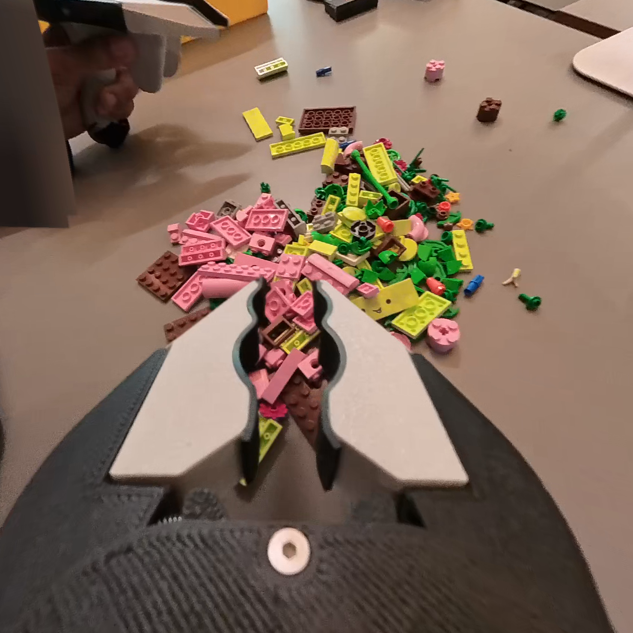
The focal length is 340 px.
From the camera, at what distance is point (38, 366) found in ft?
0.691

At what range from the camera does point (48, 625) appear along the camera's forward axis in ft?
0.134

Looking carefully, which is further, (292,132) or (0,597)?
(292,132)

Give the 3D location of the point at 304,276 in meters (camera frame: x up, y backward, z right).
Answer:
(0.025, -0.216, -0.009)

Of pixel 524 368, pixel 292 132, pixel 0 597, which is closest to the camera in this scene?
pixel 0 597

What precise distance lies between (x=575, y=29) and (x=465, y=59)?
0.126 metres

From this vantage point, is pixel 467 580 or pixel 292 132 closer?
pixel 467 580

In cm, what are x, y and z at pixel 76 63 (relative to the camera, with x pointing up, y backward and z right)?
(19.4, -24.7, -18.4)

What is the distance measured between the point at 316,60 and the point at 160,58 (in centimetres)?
18.4

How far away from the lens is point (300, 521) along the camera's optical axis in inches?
6.28

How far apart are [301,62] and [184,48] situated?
6.76 inches

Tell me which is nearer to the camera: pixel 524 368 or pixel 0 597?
pixel 0 597

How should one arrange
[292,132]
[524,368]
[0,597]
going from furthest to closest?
1. [292,132]
2. [524,368]
3. [0,597]

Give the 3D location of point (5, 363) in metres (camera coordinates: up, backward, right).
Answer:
(-0.031, -0.214, -0.208)

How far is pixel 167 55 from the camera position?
28.4 centimetres

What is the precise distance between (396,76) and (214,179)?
0.676 feet

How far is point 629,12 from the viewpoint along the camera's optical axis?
351 millimetres

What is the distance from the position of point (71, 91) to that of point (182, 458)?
33.9 centimetres

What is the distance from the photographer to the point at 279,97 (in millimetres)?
341

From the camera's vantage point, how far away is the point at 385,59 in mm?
356

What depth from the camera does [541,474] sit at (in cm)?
16.3

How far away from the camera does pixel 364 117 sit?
31.1 centimetres

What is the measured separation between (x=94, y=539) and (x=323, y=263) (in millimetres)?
173
